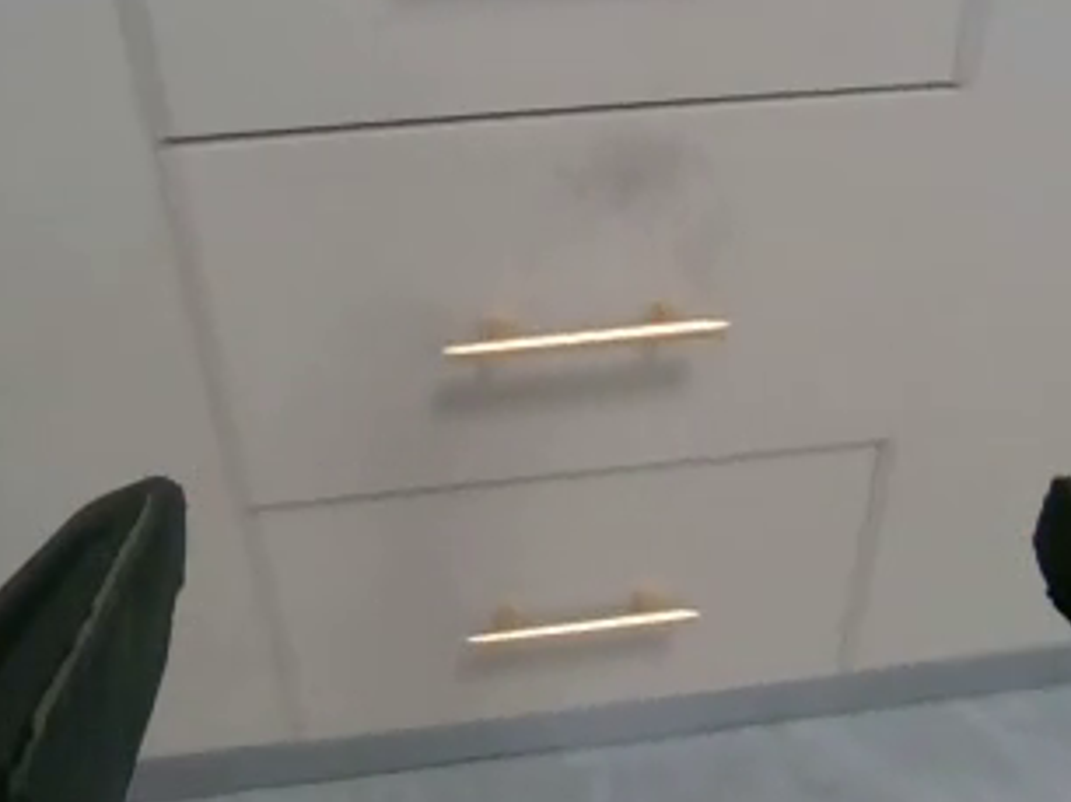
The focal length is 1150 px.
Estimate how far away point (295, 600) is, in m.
0.745
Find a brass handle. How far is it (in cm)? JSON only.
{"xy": [652, 611], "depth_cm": 81.2}
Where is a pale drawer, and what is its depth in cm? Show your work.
Pixel: (754, 215)
Edges: (218, 326), (951, 266)
Span in pixels = √((951 - 218)² + (326 - 266)²) = 735 px
Physical span ≈ 41.9 cm
Distance from the camera = focal length · physical span / span in pixels = 1150 · 41.9 / 735 = 65.6 cm
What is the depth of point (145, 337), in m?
0.604
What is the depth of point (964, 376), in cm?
72.4
